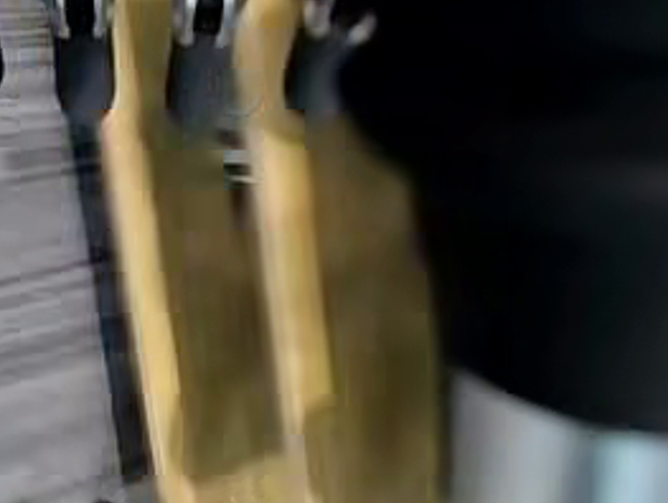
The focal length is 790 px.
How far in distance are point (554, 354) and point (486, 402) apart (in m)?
0.02

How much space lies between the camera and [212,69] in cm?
16.4

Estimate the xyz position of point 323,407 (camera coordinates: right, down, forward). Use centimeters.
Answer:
(-0.8, 10.7, 54.7)

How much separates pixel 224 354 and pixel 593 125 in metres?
0.65

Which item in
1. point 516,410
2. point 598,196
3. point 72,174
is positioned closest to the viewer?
point 598,196

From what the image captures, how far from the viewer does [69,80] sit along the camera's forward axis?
0.17 meters

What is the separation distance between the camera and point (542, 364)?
11.4cm

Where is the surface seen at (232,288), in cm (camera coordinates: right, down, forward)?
(-9.3, 3.5, 71.5)

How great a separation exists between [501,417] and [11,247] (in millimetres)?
643

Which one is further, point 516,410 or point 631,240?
point 516,410

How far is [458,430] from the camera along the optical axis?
134 mm

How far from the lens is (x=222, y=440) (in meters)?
0.72

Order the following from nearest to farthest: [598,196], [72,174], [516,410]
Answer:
[598,196], [516,410], [72,174]

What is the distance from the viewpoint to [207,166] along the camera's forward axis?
69.0 cm

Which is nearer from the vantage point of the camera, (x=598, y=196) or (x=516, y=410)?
(x=598, y=196)

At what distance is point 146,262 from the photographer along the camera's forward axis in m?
0.66

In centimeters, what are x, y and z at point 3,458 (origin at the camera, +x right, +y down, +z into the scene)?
(-30.1, 19.1, 69.0)

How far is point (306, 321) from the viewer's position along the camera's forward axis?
53.3cm

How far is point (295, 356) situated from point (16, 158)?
1.103 feet

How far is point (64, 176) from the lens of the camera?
714 mm

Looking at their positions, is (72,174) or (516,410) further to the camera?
(72,174)

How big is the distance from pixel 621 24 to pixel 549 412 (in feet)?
0.20
